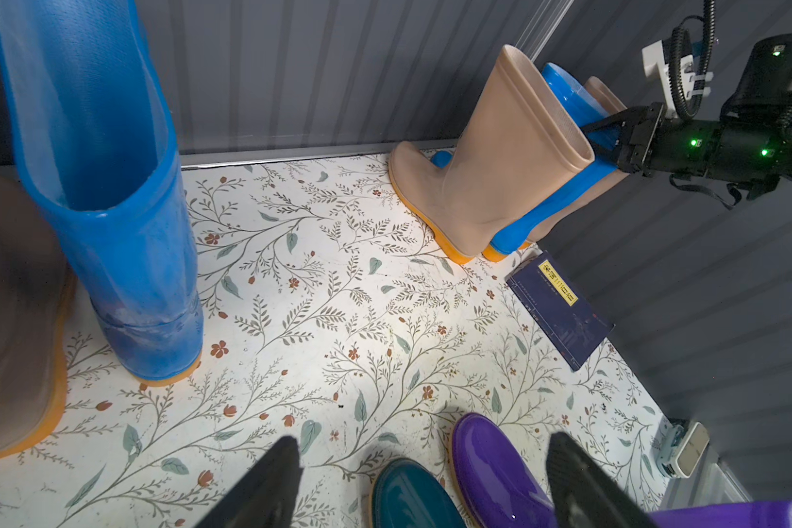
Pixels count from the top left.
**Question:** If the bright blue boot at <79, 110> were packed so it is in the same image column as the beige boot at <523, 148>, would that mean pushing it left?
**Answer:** no

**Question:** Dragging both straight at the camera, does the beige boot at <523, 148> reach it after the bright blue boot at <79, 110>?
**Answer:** yes

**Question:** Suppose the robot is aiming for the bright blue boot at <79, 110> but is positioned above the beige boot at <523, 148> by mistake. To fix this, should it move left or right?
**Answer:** left

